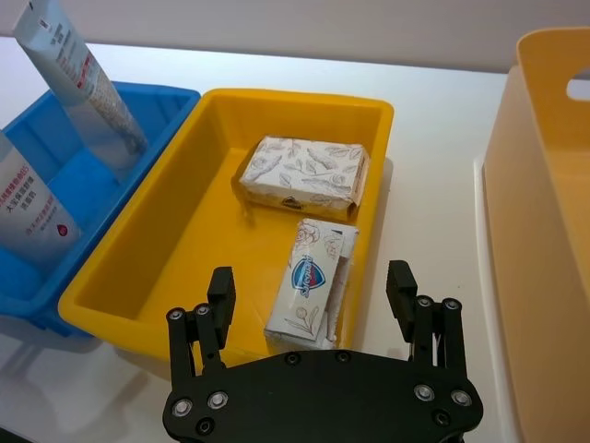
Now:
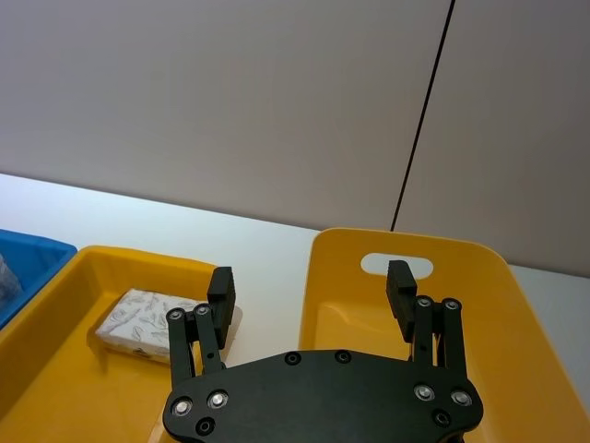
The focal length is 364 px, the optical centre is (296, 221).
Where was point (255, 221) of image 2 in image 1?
[385, 66]
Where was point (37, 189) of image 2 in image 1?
[136, 53]
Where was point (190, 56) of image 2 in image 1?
out of view
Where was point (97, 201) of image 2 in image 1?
[199, 60]
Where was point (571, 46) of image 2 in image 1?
out of view
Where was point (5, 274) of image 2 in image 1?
[132, 123]
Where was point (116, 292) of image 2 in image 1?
[245, 146]
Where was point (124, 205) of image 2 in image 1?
[230, 61]
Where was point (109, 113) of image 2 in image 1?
out of view
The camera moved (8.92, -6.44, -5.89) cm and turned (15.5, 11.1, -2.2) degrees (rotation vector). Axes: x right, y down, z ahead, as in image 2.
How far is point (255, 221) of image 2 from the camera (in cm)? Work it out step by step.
Match in image 1: (385, 66)
Lens distortion: small
With the camera's turn undone = (385, 66) rotated by (-15.5, -11.1, 2.2) degrees = (312, 177)
Parallax in x = 312 - 255 = 57 px
Pixels from centre = 312 - 296 = 16 px
Depth = (focal length × move right - pixels from centre × move ahead) / parallax = (364 × 8.92 - 16 × (-5.89)) / 57 = (3246.88 - (-94.24)) / 57 = 3341.12 / 57 = 58.6 cm
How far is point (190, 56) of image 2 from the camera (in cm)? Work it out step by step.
Match in image 1: out of view, so can't triangulate
Depth ≈ 45.3 cm
